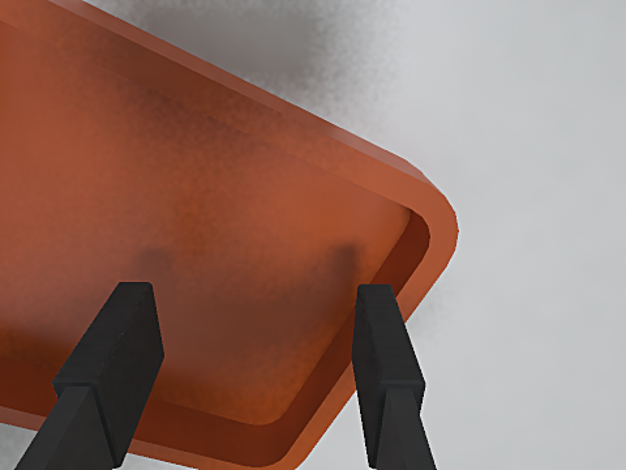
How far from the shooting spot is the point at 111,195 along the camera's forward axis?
0.120 m

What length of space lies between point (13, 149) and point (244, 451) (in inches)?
4.95

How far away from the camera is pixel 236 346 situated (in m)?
0.149

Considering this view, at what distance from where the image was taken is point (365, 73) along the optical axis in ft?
0.375

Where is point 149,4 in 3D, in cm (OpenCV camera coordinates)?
(-4.0, -5.6, 10.2)

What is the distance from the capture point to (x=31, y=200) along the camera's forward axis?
0.389ft

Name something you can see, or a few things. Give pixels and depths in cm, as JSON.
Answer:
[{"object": "tray", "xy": [129, 195], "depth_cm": 12.0}]

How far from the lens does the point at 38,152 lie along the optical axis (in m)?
0.113

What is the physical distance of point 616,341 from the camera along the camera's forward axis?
0.169 metres

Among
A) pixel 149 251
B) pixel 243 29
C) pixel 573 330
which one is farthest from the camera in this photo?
pixel 573 330

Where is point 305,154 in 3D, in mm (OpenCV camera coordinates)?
(-2, -19, 101)

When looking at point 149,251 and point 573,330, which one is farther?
point 573,330

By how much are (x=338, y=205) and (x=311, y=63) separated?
1.60 inches

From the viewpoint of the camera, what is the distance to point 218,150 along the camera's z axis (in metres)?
0.117

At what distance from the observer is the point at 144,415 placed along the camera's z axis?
0.150m

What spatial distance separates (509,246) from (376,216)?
4.9cm

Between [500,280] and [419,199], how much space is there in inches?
2.40

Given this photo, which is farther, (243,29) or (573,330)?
(573,330)
